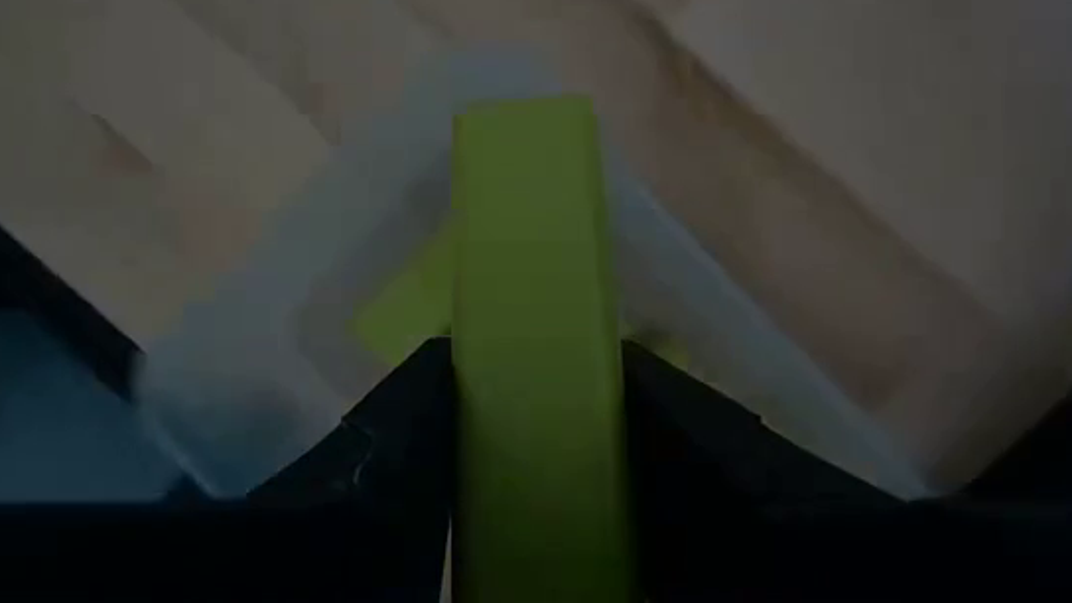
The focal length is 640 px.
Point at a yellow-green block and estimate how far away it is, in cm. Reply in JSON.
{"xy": [542, 542], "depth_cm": 7.9}
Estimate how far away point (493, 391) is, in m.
0.086
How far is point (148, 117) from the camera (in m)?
0.218
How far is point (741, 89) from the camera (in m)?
0.189
